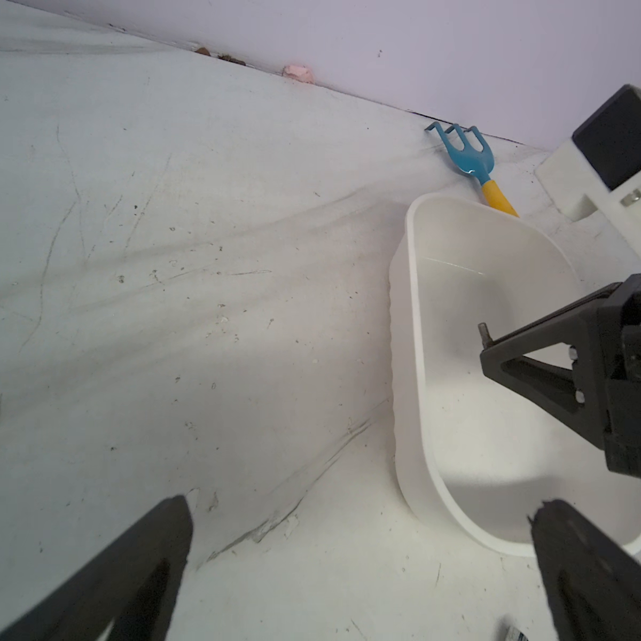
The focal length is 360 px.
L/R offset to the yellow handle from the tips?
right 0.146 meters

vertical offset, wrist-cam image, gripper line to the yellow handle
up 0.018 meters

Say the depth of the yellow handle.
about 0.425 meters

